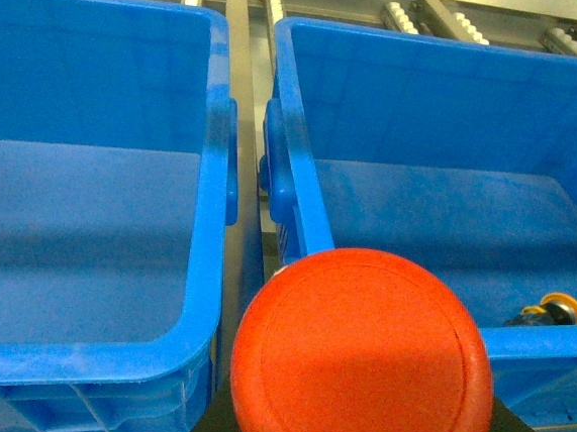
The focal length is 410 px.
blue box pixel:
(x=301, y=190)
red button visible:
Yes.
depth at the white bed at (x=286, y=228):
White bed not found.
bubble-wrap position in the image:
Not found.
